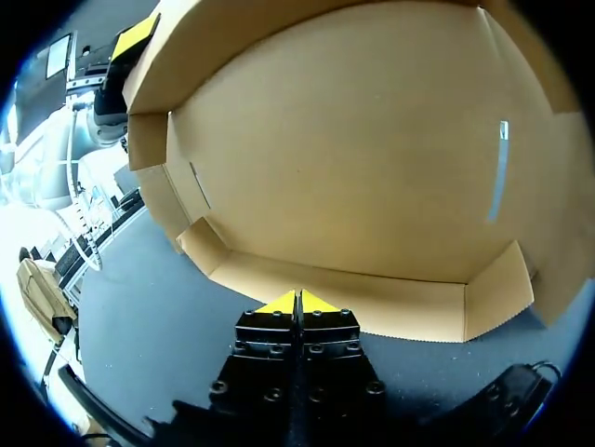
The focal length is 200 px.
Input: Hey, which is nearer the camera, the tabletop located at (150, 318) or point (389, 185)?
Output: Point (389, 185) is in front.
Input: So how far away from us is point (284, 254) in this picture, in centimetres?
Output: I'd say 14.0 centimetres.
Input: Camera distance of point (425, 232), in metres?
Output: The camera is 0.080 metres from point (425, 232).
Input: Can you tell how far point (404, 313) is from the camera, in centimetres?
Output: Around 8.4 centimetres.
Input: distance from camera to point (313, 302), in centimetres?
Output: 9.6 centimetres from the camera.
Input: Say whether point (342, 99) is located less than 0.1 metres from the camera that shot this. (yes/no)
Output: yes
